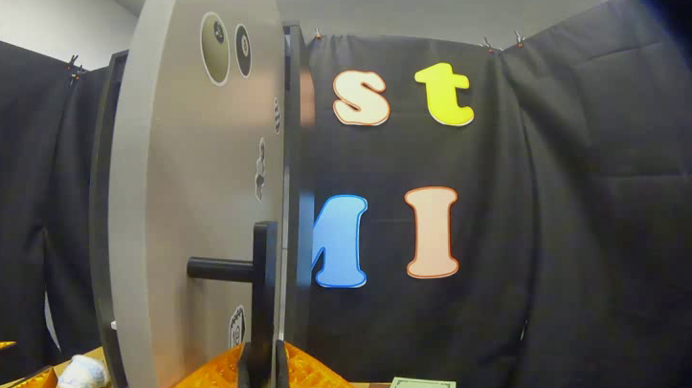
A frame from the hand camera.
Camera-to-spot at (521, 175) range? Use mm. around 808 millimeters
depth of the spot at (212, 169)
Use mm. around 127 millimeters
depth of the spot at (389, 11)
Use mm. around 1079 millimeters
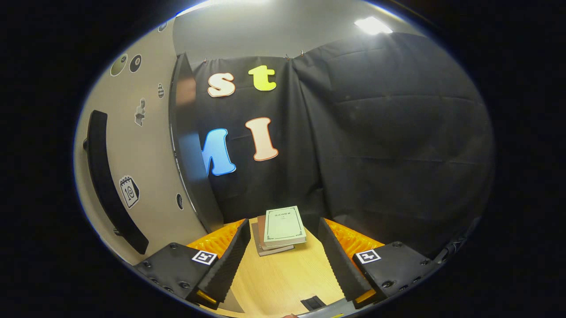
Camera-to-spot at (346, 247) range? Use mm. around 80 millimeters
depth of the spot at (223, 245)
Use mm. around 87 millimeters
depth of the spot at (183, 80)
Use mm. around 292 millimeters
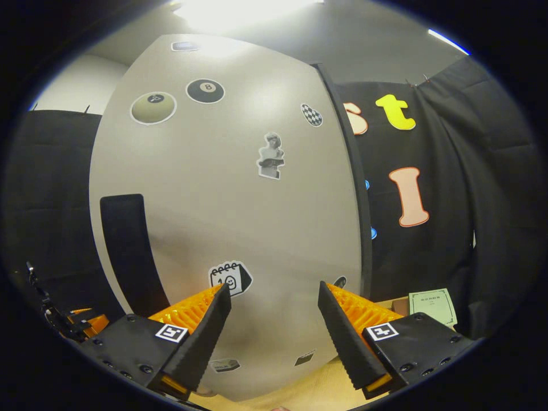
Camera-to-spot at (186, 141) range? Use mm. around 140 millimeters
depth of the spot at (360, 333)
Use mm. around 64 millimeters
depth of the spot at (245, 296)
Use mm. around 158 millimeters
